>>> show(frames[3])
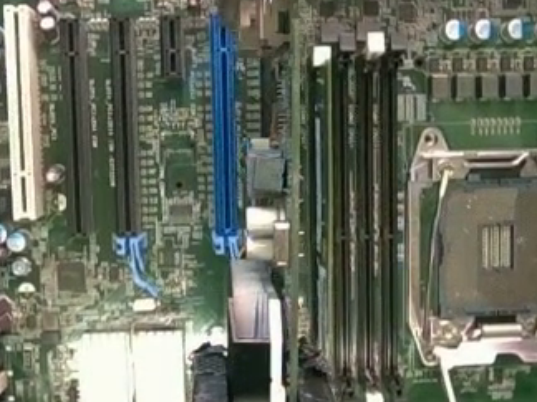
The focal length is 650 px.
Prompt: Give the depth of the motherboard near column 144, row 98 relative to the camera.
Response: 26.8 centimeters.

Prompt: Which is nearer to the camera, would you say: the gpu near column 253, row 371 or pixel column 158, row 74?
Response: The gpu near column 253, row 371.

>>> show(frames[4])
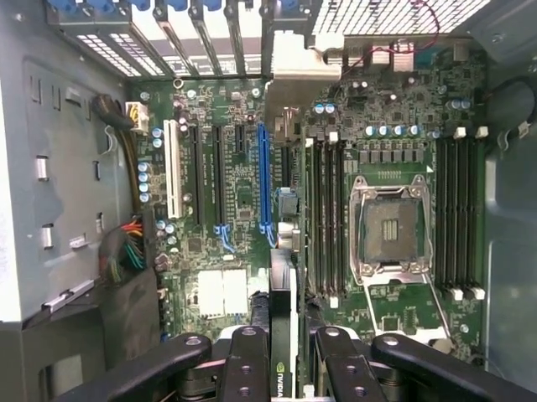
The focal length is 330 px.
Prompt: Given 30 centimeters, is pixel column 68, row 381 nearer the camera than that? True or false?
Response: True.

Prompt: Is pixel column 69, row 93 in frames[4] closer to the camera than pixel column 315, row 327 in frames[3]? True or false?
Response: True.

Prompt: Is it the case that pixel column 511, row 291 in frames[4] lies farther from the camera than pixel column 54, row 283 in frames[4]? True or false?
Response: True.

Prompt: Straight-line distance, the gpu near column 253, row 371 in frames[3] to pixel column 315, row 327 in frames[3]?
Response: 15.8 centimeters.

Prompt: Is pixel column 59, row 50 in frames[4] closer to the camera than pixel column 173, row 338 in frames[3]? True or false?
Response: True.

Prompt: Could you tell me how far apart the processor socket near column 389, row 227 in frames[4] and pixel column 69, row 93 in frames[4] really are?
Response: 27.5 centimeters.

